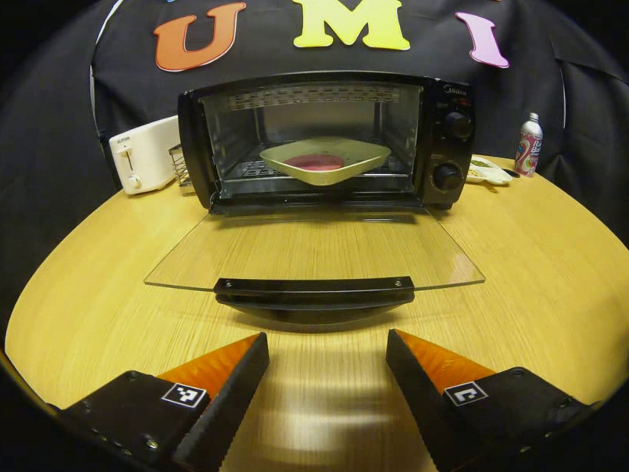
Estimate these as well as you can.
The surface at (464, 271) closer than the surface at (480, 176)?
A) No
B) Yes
B
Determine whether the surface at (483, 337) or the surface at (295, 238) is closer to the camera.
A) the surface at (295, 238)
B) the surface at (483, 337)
B
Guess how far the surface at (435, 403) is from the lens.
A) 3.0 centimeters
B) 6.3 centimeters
B
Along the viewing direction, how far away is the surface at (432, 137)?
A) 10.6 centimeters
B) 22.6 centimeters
B
